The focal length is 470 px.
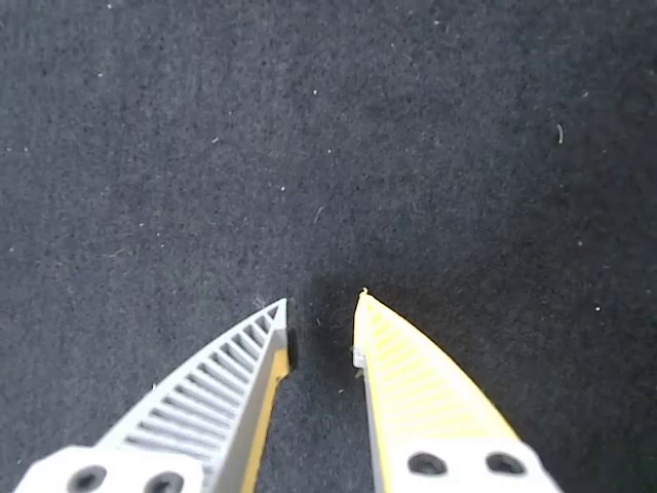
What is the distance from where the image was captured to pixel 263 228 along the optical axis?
137mm

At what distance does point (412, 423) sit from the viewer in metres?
0.084

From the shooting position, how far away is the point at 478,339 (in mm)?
129

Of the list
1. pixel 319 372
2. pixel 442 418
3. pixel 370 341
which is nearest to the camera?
pixel 442 418

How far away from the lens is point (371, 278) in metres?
0.133

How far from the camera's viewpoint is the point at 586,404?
0.125 meters

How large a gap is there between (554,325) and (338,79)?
0.296 feet

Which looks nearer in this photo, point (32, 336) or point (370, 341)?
point (370, 341)

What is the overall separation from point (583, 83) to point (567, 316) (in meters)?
0.062

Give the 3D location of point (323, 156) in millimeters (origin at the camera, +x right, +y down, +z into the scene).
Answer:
(2, -24, 135)

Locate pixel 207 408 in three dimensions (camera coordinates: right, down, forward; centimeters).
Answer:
(-2.1, 3.2, 8.9)

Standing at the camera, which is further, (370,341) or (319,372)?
(319,372)

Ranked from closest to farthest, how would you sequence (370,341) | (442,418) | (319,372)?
(442,418)
(370,341)
(319,372)

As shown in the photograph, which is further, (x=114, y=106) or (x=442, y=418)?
(x=114, y=106)

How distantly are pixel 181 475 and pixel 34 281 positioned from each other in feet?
0.352

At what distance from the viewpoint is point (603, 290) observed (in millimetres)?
124

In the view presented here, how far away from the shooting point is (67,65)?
0.480ft

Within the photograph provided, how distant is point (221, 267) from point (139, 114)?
5.3 centimetres

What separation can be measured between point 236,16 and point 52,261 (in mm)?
94

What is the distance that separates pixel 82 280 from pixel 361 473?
0.334ft

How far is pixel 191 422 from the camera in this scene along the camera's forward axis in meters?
0.084

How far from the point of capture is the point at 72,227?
0.146 metres

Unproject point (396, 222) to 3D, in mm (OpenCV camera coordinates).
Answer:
(22, -5, 132)
